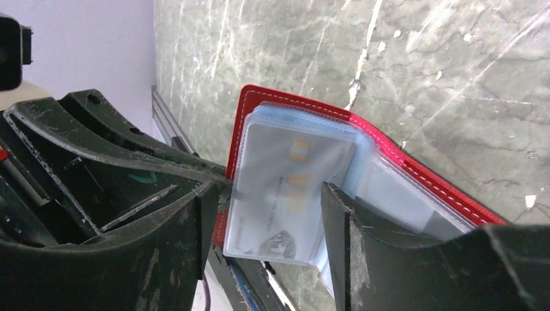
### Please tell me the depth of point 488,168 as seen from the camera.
About 9.8 centimetres.

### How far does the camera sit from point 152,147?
About 16.8 centimetres.

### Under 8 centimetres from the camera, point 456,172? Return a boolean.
False

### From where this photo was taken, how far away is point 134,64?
About 54.7 centimetres.

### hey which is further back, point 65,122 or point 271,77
Point 271,77.

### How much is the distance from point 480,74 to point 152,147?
About 16.4 centimetres.

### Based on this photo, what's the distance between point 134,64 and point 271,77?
About 45.4 centimetres.

